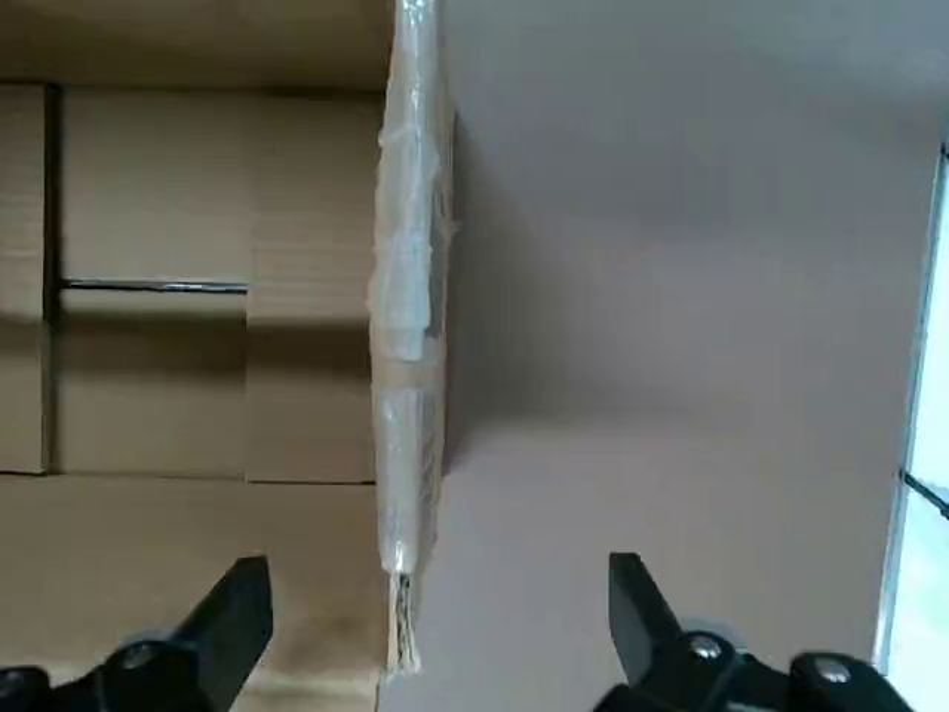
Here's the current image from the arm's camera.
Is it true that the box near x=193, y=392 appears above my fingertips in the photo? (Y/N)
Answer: Y.
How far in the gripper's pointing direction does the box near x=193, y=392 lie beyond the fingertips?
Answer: Estimated 18.4 cm.
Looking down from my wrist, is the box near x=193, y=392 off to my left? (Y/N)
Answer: Y
